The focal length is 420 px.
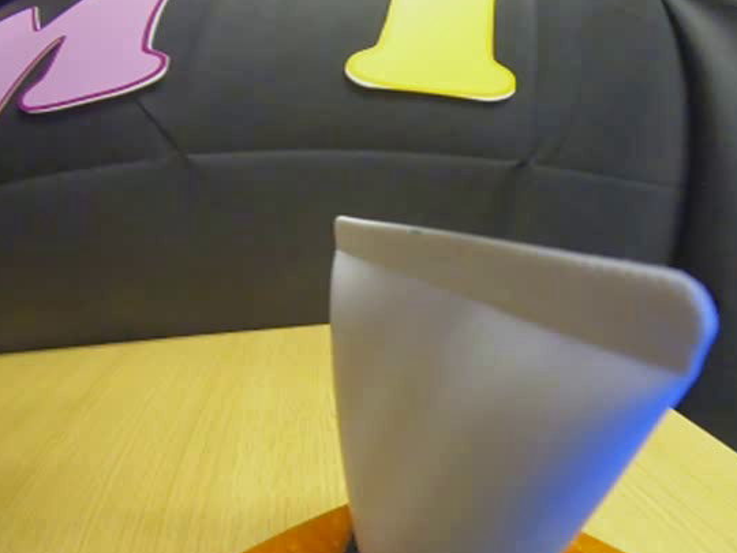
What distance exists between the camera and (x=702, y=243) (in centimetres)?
45.6

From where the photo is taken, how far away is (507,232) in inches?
17.27

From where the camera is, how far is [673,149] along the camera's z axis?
42.5 cm

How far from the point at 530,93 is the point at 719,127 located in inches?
13.19

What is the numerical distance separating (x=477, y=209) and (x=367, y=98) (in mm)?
176

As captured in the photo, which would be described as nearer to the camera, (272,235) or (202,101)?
(202,101)

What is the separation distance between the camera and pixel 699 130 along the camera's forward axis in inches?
16.33

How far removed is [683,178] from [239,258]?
589mm

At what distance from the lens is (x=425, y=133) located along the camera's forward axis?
37.8 cm

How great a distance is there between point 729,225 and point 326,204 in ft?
1.784

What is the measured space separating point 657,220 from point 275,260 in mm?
495

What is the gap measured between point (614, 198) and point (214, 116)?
0.460m

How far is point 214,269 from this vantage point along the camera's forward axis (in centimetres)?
40.0

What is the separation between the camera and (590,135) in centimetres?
40.2

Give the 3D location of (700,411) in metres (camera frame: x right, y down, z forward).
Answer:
(0.523, 0.211, 0.458)

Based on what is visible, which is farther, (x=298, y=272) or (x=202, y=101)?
(x=298, y=272)

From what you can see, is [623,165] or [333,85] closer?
[333,85]

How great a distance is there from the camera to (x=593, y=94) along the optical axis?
38.1 centimetres

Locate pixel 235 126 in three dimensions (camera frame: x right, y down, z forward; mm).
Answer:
(-127, -166, 341)

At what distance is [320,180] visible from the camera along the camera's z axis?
38.3 centimetres

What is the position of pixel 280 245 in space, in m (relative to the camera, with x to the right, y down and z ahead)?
(-0.087, -0.038, 0.403)
